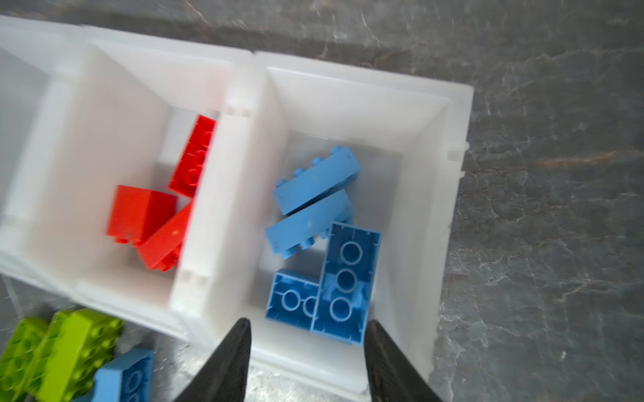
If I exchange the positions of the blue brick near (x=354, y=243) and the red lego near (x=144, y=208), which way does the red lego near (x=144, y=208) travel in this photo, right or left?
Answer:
Right
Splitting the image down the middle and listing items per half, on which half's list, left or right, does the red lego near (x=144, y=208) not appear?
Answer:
Right
